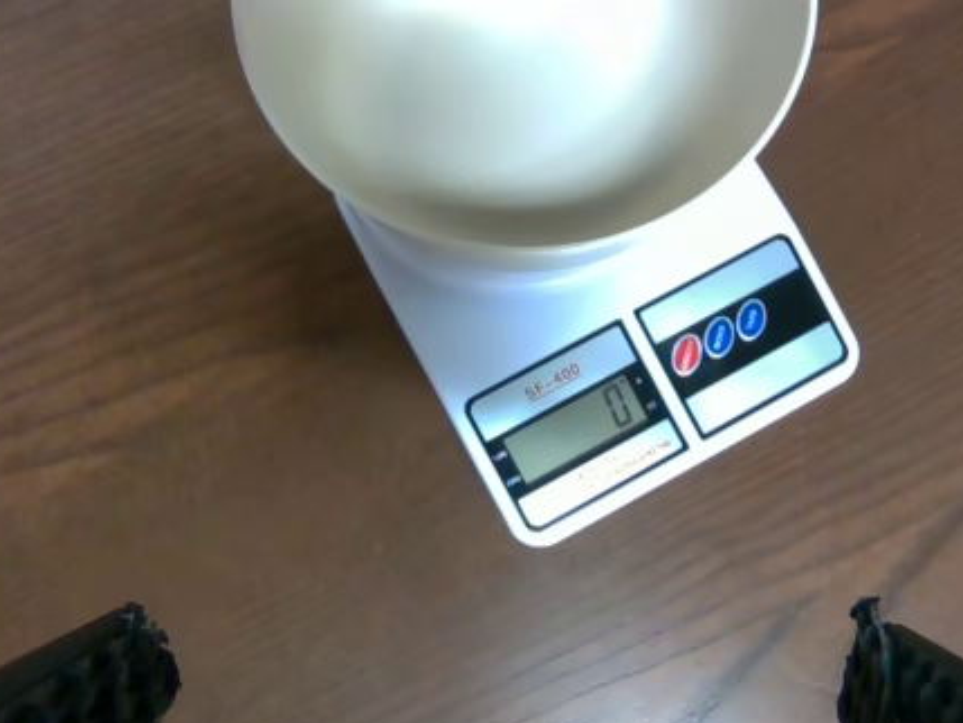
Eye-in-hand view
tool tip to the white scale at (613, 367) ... 18.8cm
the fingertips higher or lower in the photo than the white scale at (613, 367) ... lower
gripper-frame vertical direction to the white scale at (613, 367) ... down
